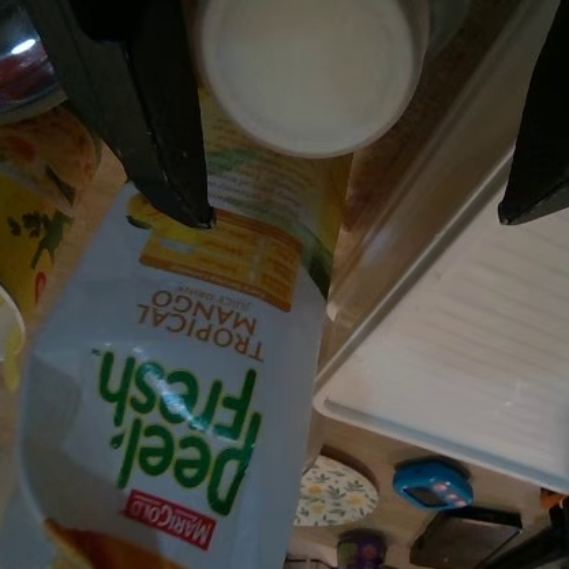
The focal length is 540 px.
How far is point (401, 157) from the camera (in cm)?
22.7
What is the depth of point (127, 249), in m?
0.134
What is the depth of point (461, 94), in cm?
18.6
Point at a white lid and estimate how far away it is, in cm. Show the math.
Position in the image: (314, 49)
Edges: (199, 19), (416, 81)
Span in the image = √((416 − 199)² + (81 − 19)²) = 226 px
Physical span ≈ 3.8 cm
Distance from the camera = focal length × physical span ÷ span in the image = 540 × 3.8 ÷ 226 = 9.1 cm
